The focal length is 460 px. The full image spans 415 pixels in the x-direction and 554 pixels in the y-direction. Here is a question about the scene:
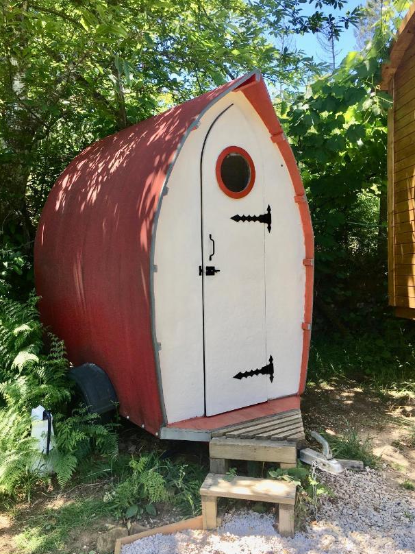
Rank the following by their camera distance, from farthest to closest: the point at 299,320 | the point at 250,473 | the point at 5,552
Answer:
the point at 299,320 > the point at 250,473 > the point at 5,552

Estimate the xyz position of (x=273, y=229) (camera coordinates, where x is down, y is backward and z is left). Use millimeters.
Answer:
(-456, -4391, -631)

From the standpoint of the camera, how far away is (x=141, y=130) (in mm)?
4599

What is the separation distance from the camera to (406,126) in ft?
18.3

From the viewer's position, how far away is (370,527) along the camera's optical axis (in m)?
3.02

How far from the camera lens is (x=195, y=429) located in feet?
11.9

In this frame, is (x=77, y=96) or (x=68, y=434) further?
(x=77, y=96)

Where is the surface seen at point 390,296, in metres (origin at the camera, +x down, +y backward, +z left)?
(0.26, -6.11, -2.43)

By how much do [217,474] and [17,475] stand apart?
4.79 feet

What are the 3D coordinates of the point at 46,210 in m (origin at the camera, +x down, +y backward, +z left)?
(-0.82, -5.65, 1.98)

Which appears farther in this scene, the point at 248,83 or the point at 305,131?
the point at 305,131

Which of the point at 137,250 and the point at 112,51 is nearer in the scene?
the point at 137,250

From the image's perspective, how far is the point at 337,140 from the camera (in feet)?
20.0

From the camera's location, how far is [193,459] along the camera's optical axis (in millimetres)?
3940

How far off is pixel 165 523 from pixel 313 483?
1.08 meters

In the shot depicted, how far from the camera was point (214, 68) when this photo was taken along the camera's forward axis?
20.1ft

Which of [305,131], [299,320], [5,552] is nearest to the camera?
[5,552]

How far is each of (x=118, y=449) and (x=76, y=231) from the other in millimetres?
2121

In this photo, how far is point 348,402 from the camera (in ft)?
17.5

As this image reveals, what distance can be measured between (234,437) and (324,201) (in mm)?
4550

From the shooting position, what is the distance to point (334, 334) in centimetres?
747

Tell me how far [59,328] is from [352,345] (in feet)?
14.3

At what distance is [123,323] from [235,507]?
5.28 ft
